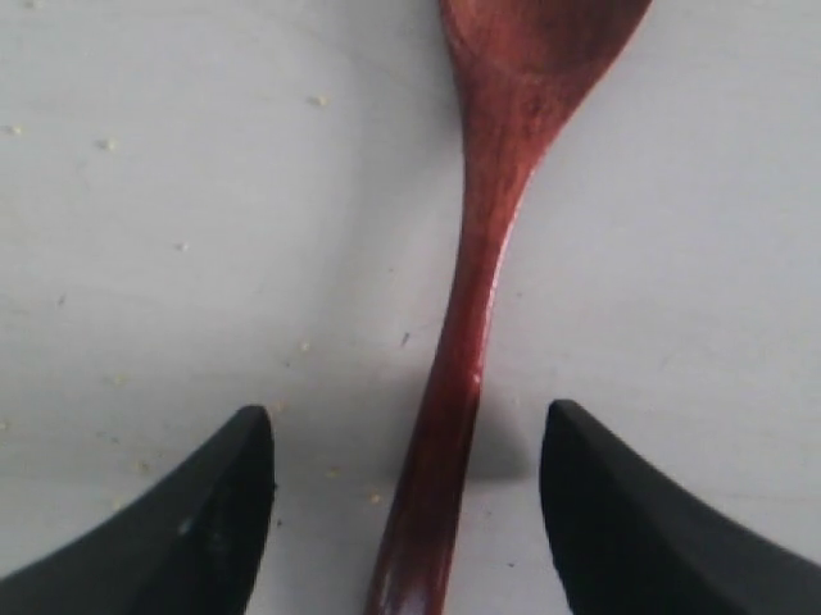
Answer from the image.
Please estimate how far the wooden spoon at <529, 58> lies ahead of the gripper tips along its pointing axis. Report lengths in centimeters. 1.7 cm
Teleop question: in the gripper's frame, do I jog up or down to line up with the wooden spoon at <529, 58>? up
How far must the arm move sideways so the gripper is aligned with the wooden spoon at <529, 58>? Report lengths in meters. right: 0.022 m
